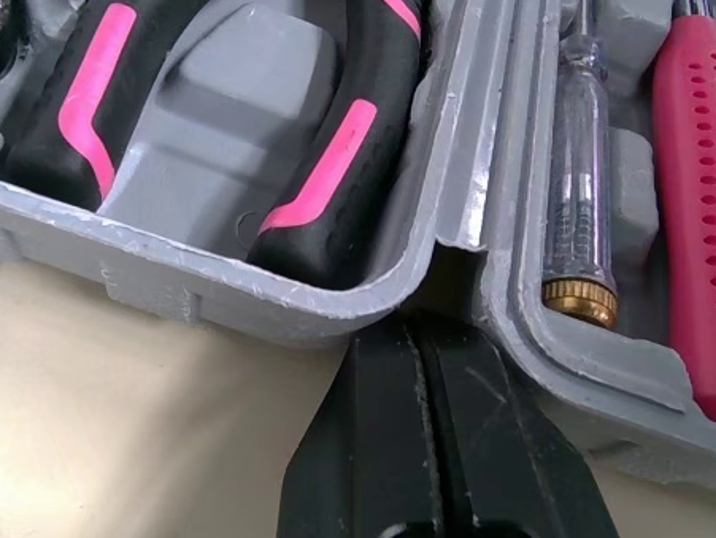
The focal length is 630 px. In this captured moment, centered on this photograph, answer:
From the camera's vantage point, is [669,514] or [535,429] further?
[669,514]

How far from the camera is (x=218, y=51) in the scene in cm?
10.2

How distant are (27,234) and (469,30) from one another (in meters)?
0.08

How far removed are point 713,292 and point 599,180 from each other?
0.084 feet

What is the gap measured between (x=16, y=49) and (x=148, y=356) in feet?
0.17

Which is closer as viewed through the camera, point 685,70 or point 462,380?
point 462,380

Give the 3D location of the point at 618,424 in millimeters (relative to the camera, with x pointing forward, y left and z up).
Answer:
(82, -35, -21)

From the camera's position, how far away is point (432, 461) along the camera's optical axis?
0.06m

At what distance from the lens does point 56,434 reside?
81 mm

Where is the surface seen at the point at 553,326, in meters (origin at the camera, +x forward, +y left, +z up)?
(0.084, -0.026, -0.008)

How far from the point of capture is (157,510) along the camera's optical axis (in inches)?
3.17

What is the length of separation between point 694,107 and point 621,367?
66 mm

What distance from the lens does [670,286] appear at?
0.11m

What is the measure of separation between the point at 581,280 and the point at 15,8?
95mm

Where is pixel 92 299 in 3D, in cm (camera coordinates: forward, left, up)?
(8.9, 3.8, -0.4)

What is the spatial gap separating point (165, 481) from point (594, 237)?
0.07 m

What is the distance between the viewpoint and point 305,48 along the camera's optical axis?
0.355 feet

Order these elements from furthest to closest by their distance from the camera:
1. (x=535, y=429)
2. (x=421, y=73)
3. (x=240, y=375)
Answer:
(x=421, y=73)
(x=240, y=375)
(x=535, y=429)

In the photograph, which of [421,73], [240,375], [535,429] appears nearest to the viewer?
[535,429]

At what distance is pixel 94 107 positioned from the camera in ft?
0.27

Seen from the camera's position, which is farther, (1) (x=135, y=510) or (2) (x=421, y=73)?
(2) (x=421, y=73)

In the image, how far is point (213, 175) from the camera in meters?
0.10

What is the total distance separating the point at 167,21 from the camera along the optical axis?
0.10m
